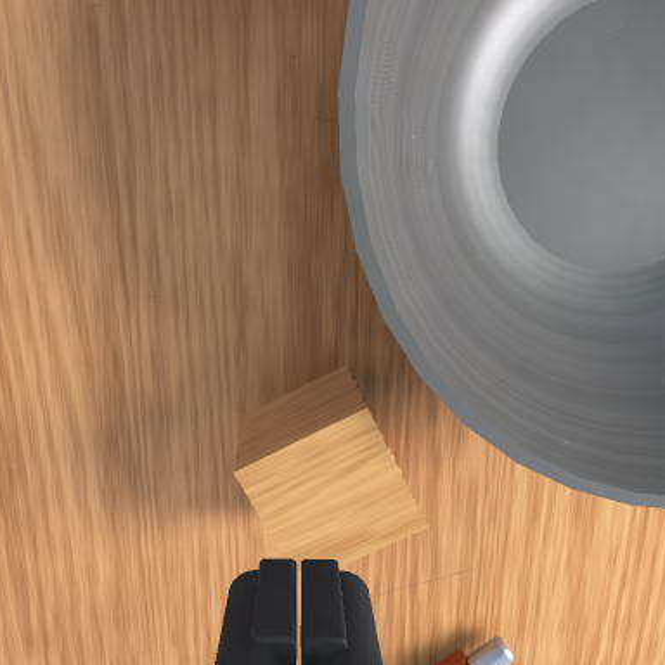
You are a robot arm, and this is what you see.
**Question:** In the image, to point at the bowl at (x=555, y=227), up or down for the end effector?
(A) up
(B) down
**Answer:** A

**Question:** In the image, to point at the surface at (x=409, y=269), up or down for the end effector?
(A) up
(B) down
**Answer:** A

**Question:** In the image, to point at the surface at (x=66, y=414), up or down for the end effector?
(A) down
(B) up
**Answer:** B

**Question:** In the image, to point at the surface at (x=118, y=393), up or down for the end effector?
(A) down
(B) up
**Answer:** B

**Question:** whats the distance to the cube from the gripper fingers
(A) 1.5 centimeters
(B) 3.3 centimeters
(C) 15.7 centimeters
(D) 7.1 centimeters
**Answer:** B

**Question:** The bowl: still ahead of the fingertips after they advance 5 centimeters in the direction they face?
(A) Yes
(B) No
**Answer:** A

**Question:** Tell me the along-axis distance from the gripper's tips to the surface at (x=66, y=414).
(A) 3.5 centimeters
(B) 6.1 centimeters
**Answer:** B

